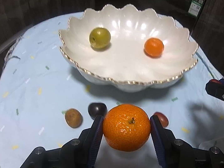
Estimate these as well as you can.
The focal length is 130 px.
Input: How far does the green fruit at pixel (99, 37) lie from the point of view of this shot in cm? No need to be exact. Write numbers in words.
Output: twenty-five centimetres
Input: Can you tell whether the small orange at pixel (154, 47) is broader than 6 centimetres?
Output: no
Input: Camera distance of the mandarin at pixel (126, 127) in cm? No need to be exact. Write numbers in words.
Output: ten centimetres
